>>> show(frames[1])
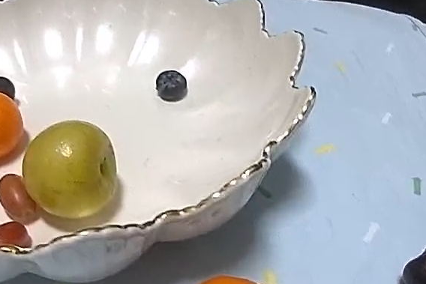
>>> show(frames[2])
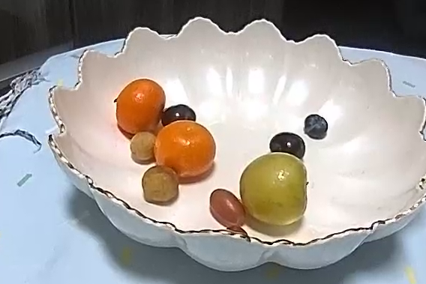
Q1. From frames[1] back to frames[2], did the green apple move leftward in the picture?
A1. No

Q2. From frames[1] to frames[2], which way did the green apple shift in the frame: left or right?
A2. Right

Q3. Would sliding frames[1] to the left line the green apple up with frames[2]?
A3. No

